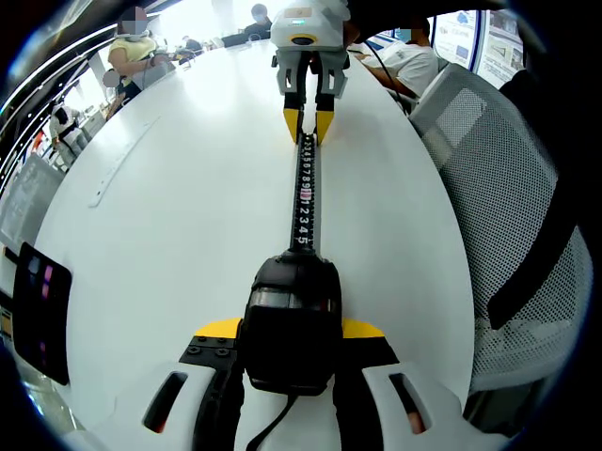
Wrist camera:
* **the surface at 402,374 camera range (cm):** 5
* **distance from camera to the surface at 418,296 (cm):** 16
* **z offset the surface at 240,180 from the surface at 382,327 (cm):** 8
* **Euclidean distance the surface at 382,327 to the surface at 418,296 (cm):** 5
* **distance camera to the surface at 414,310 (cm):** 15
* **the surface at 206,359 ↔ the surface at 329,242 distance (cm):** 15
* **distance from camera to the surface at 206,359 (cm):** 7
